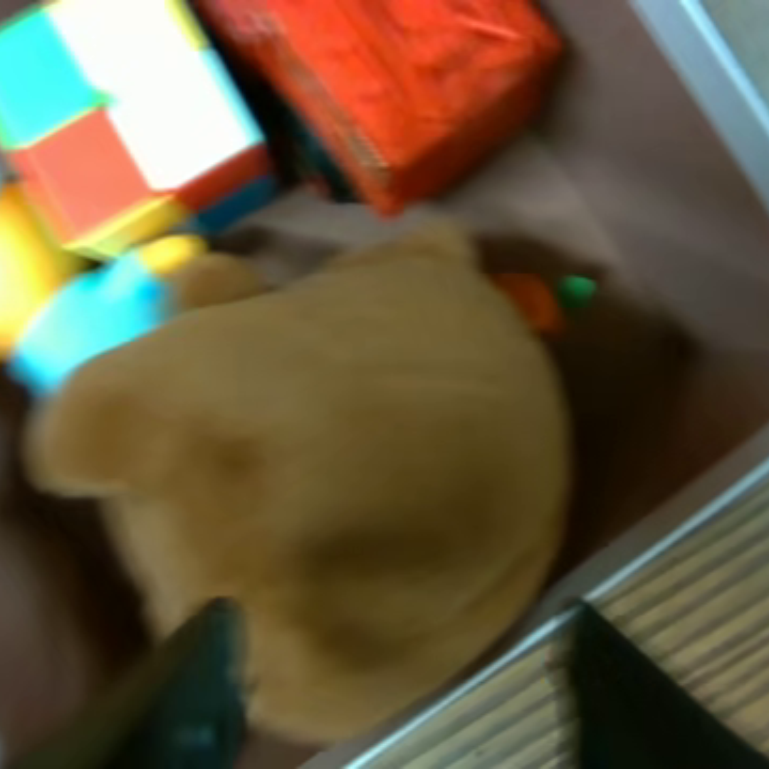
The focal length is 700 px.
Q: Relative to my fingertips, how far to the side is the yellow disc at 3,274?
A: 94 millimetres to the left
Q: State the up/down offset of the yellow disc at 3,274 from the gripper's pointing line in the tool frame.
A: 24 millimetres up
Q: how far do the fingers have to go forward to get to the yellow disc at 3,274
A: 86 millimetres
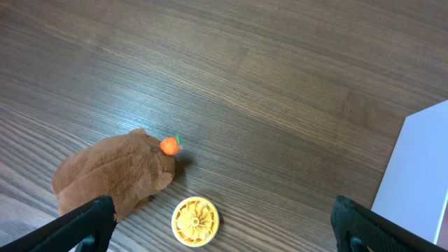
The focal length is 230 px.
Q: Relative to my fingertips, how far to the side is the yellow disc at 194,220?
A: 31 millimetres to the left
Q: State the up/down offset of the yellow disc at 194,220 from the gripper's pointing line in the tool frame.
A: 126 millimetres down
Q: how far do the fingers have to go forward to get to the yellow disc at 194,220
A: 103 millimetres
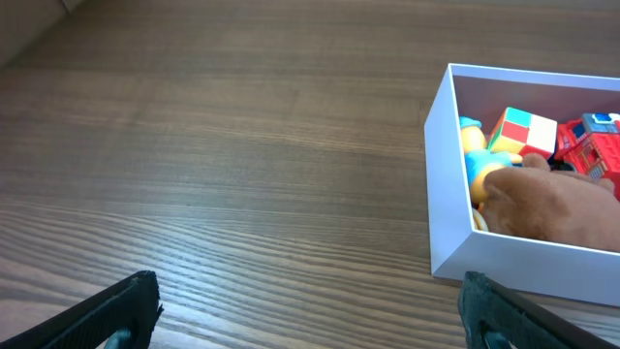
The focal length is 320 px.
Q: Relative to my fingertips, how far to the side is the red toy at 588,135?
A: 266 millimetres to the right
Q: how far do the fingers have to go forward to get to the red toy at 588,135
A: 214 millimetres
